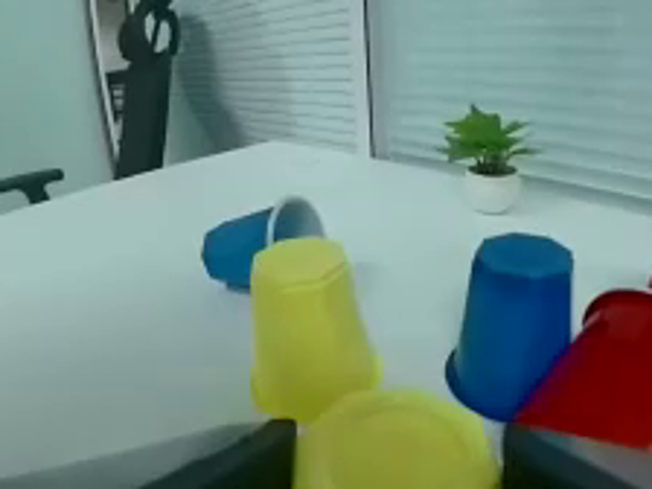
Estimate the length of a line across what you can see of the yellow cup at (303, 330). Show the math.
True size ≈ 5.2 cm
Edge pixels: (254, 330), (365, 330)
Size in the image = 365 − 254 = 111 px
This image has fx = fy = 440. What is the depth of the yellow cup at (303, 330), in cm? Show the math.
Distance = focal length × true size ÷ size in the image = 440 × 5.2 ÷ 111 = 20.6 cm
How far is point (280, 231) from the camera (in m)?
0.294
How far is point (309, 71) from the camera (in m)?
0.754
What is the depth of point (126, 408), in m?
0.219
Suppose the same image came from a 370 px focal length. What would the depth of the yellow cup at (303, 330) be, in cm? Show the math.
Distance = focal length × true size ÷ size in the image = 370 × 5.2 ÷ 111 = 17.3 cm
